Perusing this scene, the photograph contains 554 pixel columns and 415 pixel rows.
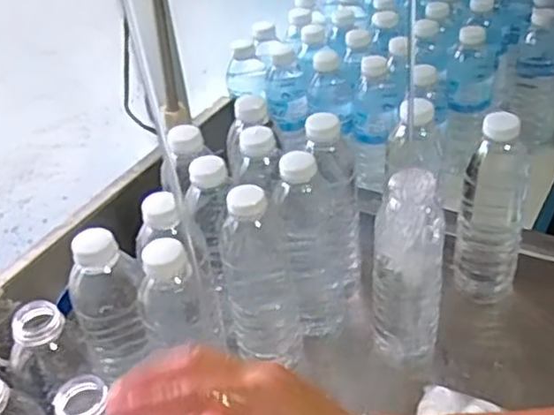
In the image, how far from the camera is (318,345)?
2.189ft

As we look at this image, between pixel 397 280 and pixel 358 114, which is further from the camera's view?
pixel 358 114

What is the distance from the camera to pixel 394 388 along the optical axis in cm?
63.0

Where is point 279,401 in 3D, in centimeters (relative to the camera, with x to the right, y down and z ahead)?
(0.1, 10.2, 35.3)

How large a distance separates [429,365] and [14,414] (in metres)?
0.374

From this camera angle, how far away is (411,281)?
1.898 feet

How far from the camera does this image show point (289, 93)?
36.80 inches

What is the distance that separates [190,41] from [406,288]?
1.506 ft

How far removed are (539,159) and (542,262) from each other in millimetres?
271

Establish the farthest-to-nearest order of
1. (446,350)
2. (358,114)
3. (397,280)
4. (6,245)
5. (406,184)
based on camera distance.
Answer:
(358,114) → (6,245) → (446,350) → (397,280) → (406,184)

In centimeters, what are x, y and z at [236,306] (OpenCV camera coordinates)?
(-3.6, 8.8, 59.5)

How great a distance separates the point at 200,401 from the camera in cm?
34.8

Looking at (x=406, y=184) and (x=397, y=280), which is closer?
(x=406, y=184)

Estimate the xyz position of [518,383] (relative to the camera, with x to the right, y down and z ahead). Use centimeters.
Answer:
(22.8, 16.7, 63.0)

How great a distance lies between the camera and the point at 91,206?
74.1 cm

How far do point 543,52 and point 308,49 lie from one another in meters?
0.324

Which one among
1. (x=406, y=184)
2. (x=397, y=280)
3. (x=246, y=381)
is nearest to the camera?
(x=246, y=381)

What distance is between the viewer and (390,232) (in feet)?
1.861

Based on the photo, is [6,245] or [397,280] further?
[6,245]

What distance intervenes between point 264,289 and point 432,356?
7.07 inches

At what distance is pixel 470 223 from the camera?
0.672 meters

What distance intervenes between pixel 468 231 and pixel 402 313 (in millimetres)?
128

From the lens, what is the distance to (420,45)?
0.883 metres
